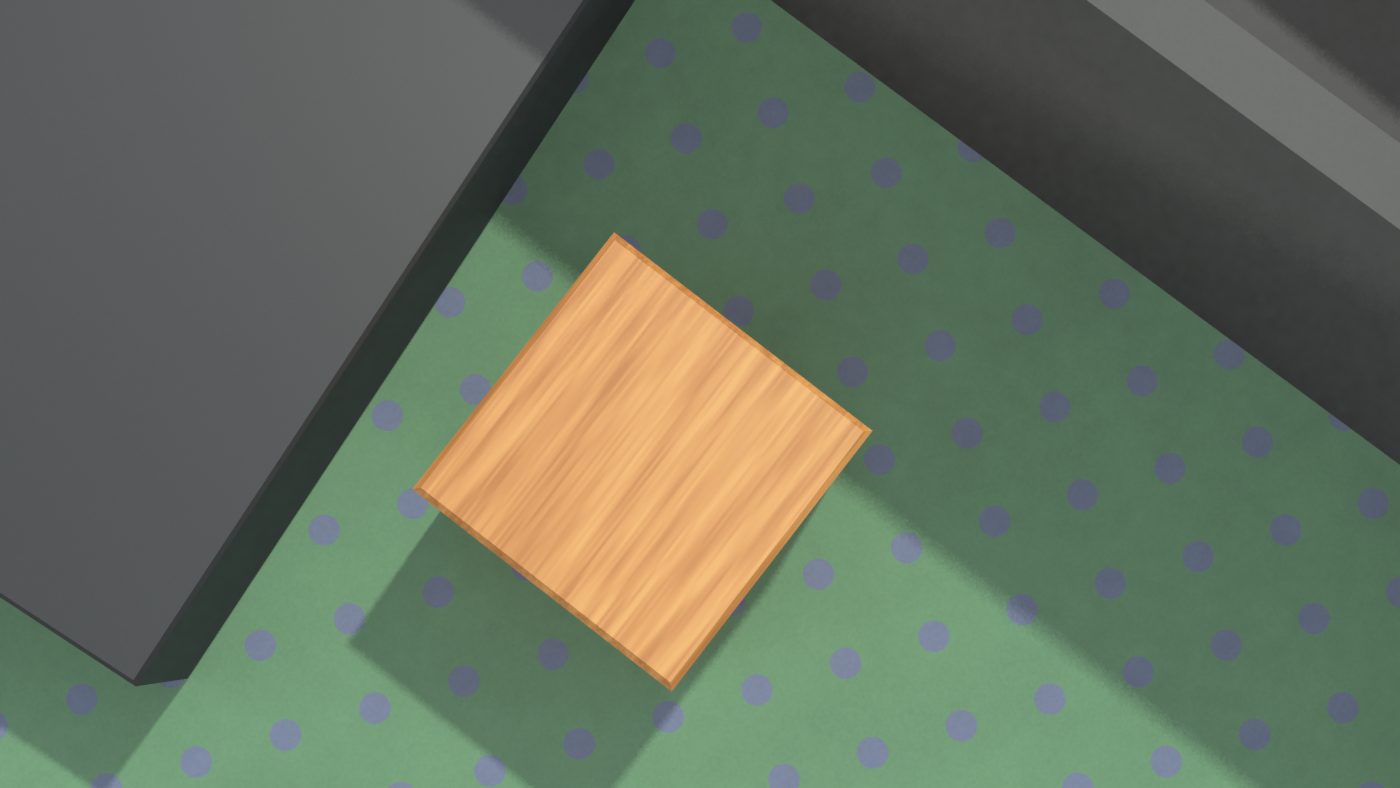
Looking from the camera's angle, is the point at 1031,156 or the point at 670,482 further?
the point at 1031,156

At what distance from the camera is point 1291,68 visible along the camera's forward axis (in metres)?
0.34

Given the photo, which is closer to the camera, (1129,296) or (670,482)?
(670,482)

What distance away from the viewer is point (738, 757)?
44.7 cm

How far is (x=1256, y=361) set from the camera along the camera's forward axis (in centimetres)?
45.4

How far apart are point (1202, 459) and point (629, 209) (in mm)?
121

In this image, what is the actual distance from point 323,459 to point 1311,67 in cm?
20.4

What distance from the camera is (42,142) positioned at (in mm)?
413

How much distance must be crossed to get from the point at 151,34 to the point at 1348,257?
0.21 meters

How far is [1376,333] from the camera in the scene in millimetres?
387

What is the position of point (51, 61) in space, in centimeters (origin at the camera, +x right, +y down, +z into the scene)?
(-11.4, -5.9, 41.4)

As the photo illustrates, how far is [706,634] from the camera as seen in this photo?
0.39 metres

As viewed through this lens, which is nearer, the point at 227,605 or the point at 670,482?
the point at 670,482

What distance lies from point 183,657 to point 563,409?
91 mm

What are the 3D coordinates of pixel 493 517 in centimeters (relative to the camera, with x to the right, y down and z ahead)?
(-3.5, 2.1, 39.5)

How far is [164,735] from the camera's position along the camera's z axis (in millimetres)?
447

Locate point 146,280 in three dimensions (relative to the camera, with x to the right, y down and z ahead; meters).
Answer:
(-0.097, -0.020, 0.411)

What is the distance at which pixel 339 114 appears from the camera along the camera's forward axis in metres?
0.41

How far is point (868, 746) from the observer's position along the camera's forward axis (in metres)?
0.45

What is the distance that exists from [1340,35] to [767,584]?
0.15 meters

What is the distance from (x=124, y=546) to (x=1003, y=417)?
16.6 cm
